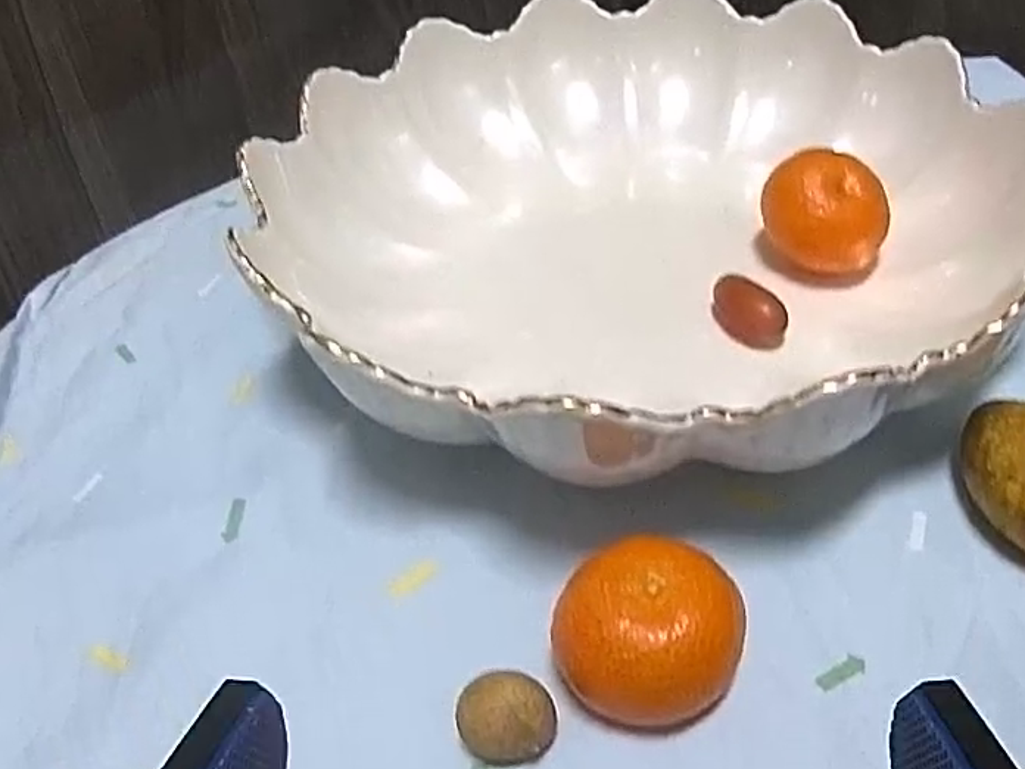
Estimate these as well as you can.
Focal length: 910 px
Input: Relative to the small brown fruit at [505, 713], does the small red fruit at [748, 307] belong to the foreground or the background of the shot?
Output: the background
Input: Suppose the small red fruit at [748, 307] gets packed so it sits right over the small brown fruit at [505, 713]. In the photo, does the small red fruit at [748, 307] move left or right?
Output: left
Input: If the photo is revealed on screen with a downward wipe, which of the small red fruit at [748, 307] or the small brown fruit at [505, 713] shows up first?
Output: the small red fruit
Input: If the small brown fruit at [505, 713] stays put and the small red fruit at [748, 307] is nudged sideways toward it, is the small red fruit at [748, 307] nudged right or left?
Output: left
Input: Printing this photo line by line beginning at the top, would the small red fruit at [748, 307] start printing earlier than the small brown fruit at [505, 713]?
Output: yes
